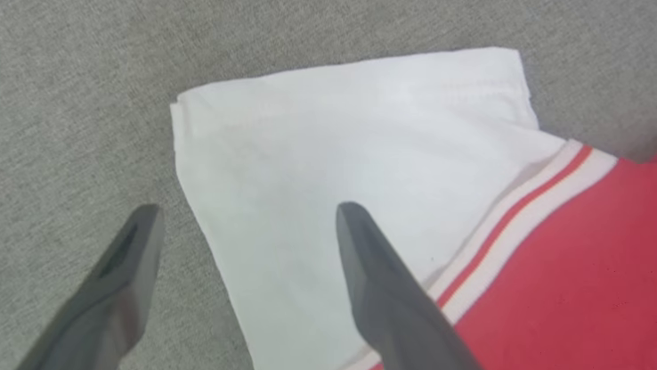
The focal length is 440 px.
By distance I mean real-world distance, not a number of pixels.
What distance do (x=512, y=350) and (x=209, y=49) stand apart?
17.0 cm

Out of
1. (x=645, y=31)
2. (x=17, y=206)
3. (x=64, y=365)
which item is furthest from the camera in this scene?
(x=645, y=31)

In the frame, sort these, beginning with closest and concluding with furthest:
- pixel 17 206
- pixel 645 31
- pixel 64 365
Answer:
pixel 64 365
pixel 17 206
pixel 645 31

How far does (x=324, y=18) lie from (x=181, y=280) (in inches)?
4.62

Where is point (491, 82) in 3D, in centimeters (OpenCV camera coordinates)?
(6.5, -4.2, 18.4)

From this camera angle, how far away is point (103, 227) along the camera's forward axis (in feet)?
0.509

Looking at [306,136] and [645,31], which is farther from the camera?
[645,31]

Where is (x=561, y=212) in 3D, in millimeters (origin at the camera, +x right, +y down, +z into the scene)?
(94, 11, 188)

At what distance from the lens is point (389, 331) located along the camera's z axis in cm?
7.6

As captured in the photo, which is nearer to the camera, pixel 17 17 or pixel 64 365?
pixel 64 365

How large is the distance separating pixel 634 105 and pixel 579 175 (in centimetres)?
4.0

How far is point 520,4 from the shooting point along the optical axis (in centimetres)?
19.0

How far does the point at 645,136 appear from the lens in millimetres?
198

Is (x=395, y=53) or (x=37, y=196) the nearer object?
(x=37, y=196)

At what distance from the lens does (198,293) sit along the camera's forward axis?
0.526 feet

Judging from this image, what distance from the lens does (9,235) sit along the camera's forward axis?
0.489 ft

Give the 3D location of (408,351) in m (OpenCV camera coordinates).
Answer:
(0.013, 0.027, 0.072)

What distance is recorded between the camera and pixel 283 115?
0.546 ft

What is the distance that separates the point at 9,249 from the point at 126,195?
4.9 cm

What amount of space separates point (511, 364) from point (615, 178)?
88 mm

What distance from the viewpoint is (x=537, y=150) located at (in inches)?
7.34

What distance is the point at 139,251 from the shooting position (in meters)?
0.085

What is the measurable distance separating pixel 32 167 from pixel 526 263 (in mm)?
197
